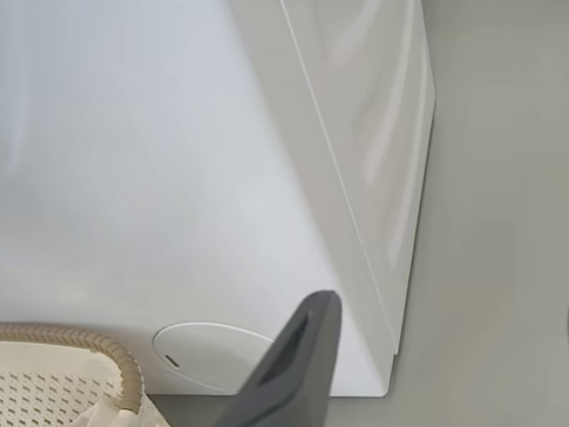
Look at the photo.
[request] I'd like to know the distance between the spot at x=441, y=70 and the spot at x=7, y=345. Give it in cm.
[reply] Around 55.6 cm.
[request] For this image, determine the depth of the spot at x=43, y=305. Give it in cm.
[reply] It's about 43.1 cm away.
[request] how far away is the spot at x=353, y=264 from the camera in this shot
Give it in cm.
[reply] Approximately 35.8 cm.
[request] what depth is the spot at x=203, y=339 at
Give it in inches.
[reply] Somewhere near 16.6 in.
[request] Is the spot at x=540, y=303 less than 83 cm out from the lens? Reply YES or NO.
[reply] YES
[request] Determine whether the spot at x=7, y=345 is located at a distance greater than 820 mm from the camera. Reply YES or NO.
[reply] NO
